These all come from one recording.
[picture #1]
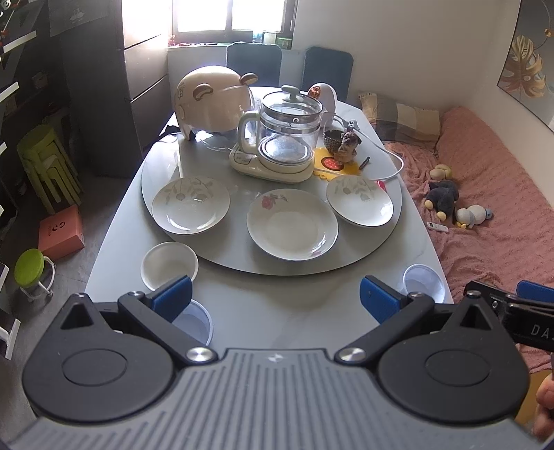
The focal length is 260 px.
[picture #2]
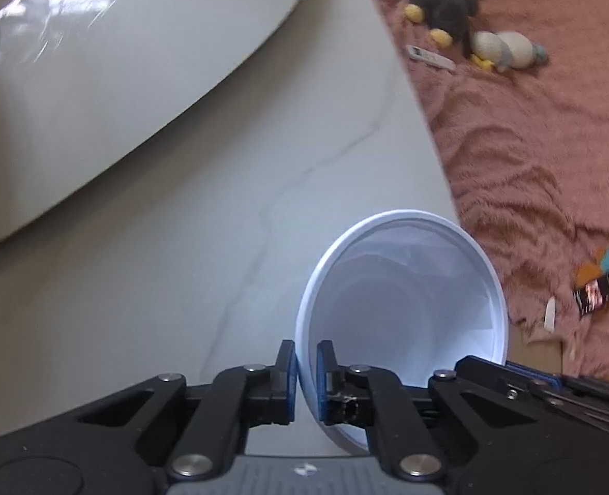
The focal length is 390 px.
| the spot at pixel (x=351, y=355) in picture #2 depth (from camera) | 20 cm |
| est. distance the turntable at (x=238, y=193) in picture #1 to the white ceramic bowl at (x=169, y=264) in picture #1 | 26 cm |
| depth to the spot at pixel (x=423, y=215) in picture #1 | 126 cm |
